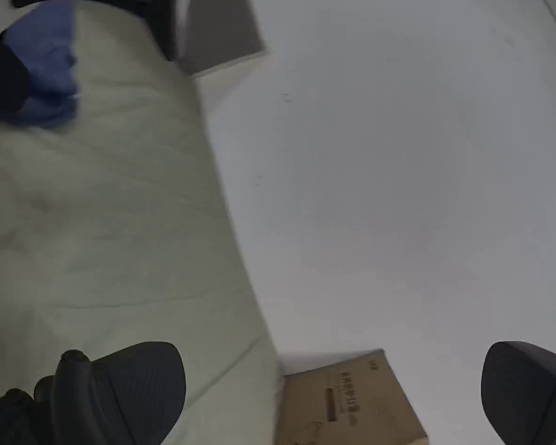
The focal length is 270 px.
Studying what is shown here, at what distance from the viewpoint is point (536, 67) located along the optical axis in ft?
2.94

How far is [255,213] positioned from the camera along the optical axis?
3.848ft

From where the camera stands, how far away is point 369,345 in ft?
3.73

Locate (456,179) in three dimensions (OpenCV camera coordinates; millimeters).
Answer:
(819, -203, 1032)

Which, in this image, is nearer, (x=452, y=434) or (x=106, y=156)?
(x=106, y=156)

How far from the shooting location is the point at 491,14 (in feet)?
3.01

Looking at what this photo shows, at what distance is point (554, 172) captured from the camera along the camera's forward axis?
0.91 m

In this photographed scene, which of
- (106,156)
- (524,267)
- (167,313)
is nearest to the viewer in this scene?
(106,156)

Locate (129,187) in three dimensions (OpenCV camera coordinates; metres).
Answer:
(-0.290, -0.065, 0.472)

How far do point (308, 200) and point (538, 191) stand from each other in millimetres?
1256

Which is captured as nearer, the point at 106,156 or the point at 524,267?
the point at 106,156

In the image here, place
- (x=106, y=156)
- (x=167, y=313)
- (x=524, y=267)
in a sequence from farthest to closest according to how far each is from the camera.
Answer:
(x=524, y=267), (x=167, y=313), (x=106, y=156)

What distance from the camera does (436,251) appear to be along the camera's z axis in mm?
1064

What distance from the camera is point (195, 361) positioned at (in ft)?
1.75

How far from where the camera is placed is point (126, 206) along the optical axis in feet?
1.49

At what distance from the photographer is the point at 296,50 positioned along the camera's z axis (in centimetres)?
110.5

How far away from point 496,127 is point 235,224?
4.512 feet

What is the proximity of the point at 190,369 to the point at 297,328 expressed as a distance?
75.5 cm

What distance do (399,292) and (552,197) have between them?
107.7 cm

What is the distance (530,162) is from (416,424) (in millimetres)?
1380

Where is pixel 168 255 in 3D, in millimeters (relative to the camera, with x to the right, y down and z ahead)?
(-244, 71, 565)

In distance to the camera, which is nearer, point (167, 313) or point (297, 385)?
point (167, 313)

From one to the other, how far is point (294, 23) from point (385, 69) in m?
0.52
